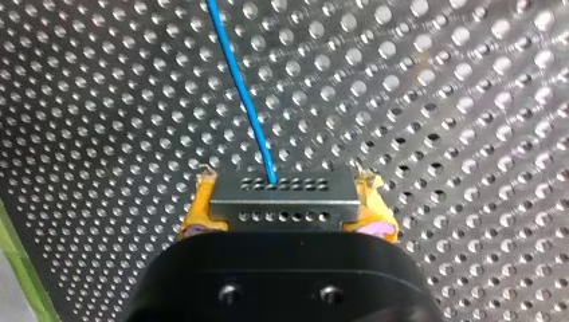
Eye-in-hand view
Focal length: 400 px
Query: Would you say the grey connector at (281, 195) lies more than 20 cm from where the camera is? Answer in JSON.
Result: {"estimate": false}
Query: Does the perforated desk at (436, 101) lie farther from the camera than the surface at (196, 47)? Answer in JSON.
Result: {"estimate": false}
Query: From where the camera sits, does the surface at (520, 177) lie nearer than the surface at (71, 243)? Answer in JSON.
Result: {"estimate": true}
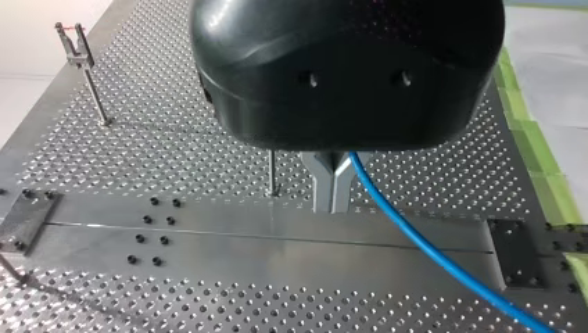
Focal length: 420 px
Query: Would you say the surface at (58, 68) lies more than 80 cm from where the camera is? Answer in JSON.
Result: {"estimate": true}
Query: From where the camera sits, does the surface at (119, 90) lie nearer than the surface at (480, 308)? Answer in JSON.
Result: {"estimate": false}
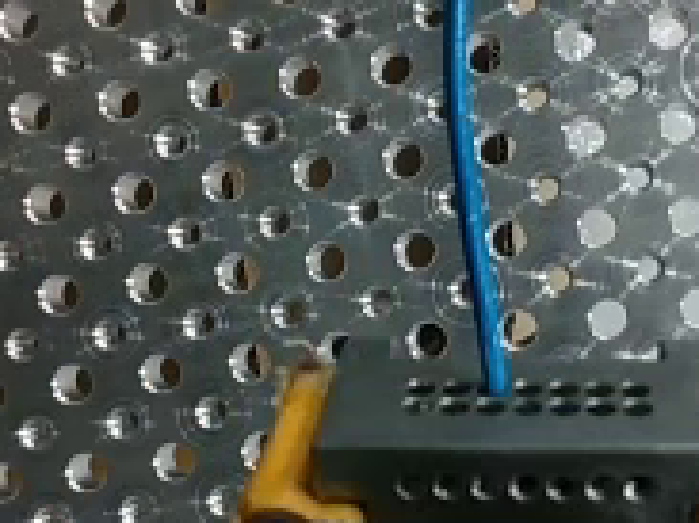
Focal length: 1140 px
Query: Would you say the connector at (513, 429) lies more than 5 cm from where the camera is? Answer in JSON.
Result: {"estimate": true}
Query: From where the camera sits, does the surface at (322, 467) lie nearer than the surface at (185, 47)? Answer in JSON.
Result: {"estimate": true}
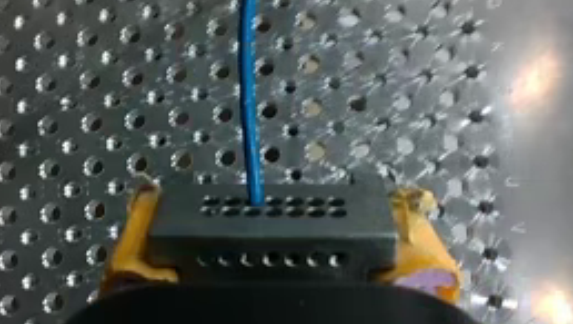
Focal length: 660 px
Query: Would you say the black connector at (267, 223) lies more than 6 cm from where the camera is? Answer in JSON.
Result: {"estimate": true}
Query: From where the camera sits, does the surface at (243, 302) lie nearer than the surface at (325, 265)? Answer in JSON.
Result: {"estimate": true}
